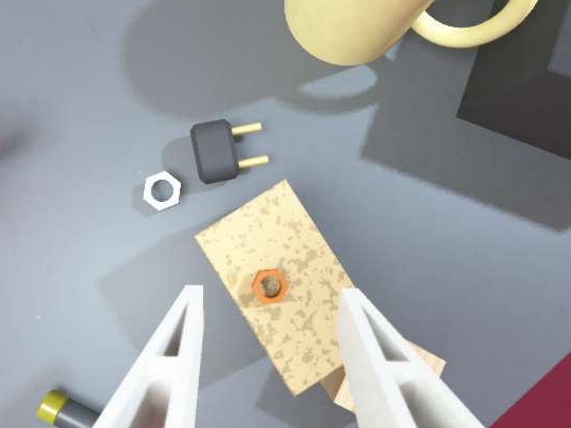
lateral delta fingertips to the nut @ (280, 292)
Use cm. Use a full sentence. The arm's lateral step to align the jaws with the nut @ (280, 292) is 0.8 cm to the right.
lateral delta fingertips to the nut @ (153, 183)
Use cm. Use a full sentence. The arm's lateral step to align the jaws with the nut @ (153, 183) is 5.6 cm to the left.
lateral delta fingertips to the marker
Use cm. Use a full sentence. The arm's lateral step to align the jaws with the marker is 9.4 cm to the left.
lateral delta fingertips to the plug
Use cm. Use a full sentence. The arm's lateral step to align the jaws with the plug is 1.8 cm to the left.
lateral delta fingertips to the box @ (305, 271)
Use cm. Use a full sentence. The arm's lateral step to align the jaws with the box @ (305, 271) is 1.9 cm to the right.
lateral delta fingertips to pixel (348, 191)
Use cm. Use a full sentence. The arm's lateral step to align the jaws with pixel (348, 191) is 5.6 cm to the right.
Figure out whether pixel (546, 369) lies left or right of the hand. Use a full sentence. Measured against the claw, pixel (546, 369) lies right.
Is the target, pixel (227, 174), left or right of where the fingers are? Use a full sentence. Aligning the TCP with pixel (227, 174) requires a shift to the left.
